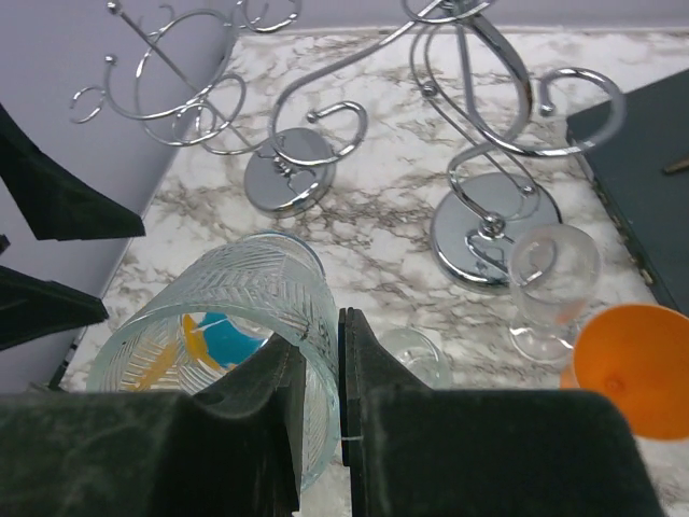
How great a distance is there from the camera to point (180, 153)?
75.9 centimetres

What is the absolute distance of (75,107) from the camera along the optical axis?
650mm

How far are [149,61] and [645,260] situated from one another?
0.797 metres

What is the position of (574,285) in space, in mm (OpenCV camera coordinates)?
(138, 15, 255)

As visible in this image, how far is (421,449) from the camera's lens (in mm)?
30

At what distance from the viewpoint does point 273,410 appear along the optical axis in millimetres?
67

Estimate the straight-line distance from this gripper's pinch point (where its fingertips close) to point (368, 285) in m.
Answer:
0.382

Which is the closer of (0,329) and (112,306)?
(0,329)

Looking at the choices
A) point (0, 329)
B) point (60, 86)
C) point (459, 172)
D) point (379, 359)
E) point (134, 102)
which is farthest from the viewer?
point (134, 102)

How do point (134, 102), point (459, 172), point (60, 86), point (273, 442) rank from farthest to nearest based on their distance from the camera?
point (134, 102)
point (60, 86)
point (459, 172)
point (273, 442)

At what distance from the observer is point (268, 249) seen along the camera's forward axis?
0.515 feet

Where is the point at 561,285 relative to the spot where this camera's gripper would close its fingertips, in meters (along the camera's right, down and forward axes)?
(0.138, -0.004, 0.110)

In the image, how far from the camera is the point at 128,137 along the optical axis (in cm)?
73.4

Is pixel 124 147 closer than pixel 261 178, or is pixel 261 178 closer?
pixel 261 178

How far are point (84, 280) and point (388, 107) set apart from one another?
0.588 metres

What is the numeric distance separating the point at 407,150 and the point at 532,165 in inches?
6.41

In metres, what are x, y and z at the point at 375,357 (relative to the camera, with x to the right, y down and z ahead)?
(0.006, 0.022, 0.096)

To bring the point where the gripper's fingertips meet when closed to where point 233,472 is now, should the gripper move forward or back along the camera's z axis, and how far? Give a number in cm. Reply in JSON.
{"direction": "back", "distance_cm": 9.7}

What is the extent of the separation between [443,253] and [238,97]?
19.52 inches

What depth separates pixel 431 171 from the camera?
0.553m

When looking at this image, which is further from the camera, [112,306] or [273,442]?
[112,306]

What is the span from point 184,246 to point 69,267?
0.210 m

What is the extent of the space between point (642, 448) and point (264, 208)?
51.8 cm

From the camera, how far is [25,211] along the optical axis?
287 mm

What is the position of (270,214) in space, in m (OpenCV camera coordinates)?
(-0.114, -0.069, 0.625)

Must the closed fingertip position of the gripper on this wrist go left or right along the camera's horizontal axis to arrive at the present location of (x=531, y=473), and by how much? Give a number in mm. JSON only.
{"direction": "right", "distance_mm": 19}

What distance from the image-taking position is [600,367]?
340mm
